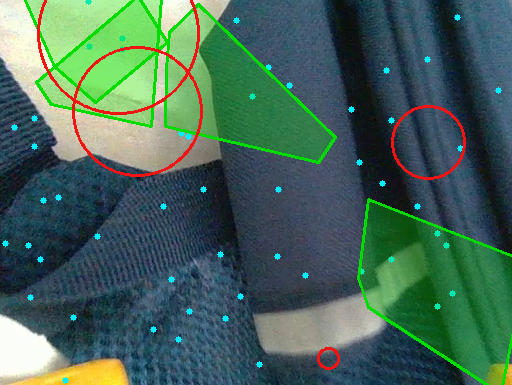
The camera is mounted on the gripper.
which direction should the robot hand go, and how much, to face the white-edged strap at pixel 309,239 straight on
Along its own axes, the gripper should go toward the white-edged strap at pixel 309,239 by 1 mm right and 27 mm up.
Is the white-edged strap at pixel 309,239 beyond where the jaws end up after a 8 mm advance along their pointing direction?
Yes
